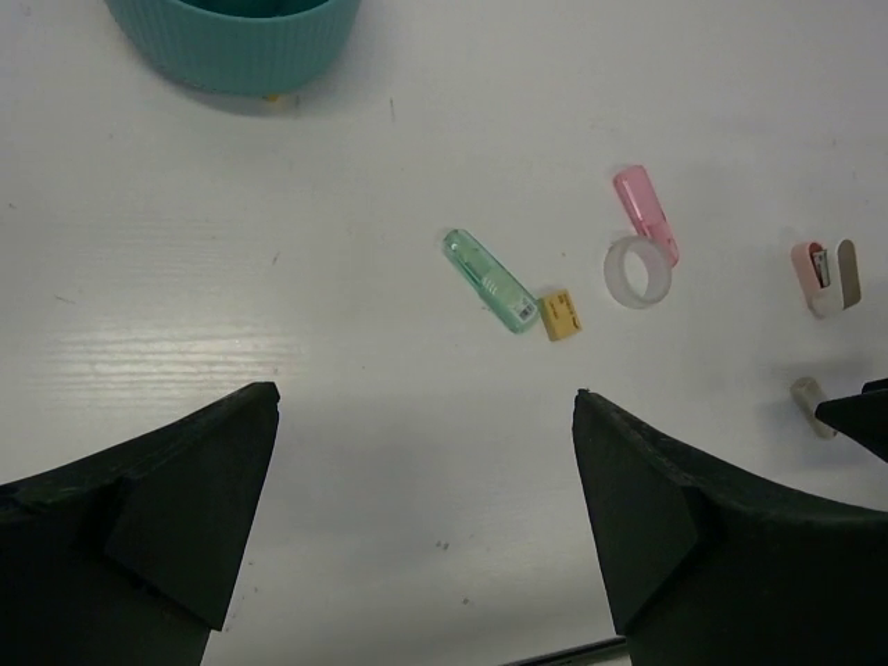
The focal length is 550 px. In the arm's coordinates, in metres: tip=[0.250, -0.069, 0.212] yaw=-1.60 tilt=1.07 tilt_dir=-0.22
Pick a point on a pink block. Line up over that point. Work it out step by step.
Pink block: pixel (647, 211)
Going straight down, the gripper lands at: (325, 411)
Gap right in the image: about 0.237 m
Gap up in the image: about 0.158 m
Image right, in the arm's axes = (cos(yaw), sin(yaw)) = (cos(-1.60), sin(-1.60)) = (-0.029, -1.000)
Image up, in the arm's axes = (-sin(yaw), cos(yaw)) = (1.000, -0.029)
Move = gap right * image right + gap up * image up = 0.237 * (-0.029, -1.000) + 0.158 * (1.000, -0.029) = (0.151, -0.242) m
Target = tip + move = (0.250, -0.069) + (0.151, -0.242) = (0.401, -0.311) m
Length of the move = sqrt(0.151^2 + (-0.242)^2) = 0.285 m
Lined up to begin with (within 0.02 m)? 0.285 >= 0.02, so no
